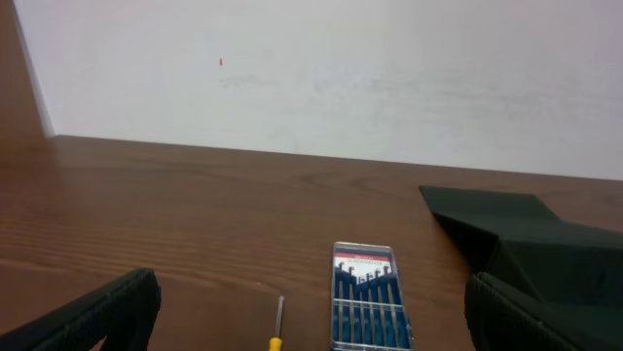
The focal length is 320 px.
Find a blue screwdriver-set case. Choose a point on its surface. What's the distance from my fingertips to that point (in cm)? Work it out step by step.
Where the fingertips would meet: pixel (310, 288), depth: about 9.5 cm
Blue screwdriver-set case: pixel (371, 323), depth: about 28.1 cm
Ahead = object depth - fingertip depth = 28.1 - 9.5 = 18.6 cm
Right of the fingertips: about 5.2 cm
Down from the fingertips: about 9.7 cm
Straight-line distance = sqrt(ahead^2 + right^2 + down^2) = sqrt(18.6^2 + 5.2^2 + 9.7^2) = 21.6 cm
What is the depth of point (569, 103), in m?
0.546
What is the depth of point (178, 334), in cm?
27.6
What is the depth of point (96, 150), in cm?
60.3
